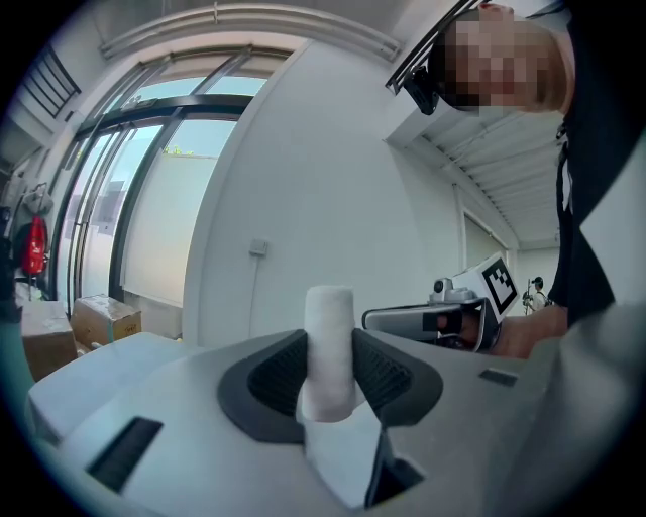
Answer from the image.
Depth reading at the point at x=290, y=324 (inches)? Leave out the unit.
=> 31.2
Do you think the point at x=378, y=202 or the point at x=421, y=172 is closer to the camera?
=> point at x=378, y=202
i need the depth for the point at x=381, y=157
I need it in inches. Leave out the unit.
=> 41.2
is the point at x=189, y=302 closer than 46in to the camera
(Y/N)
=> Y
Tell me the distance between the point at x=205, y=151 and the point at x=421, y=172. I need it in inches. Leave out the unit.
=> 77.5
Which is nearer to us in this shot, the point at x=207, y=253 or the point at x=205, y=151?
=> point at x=207, y=253
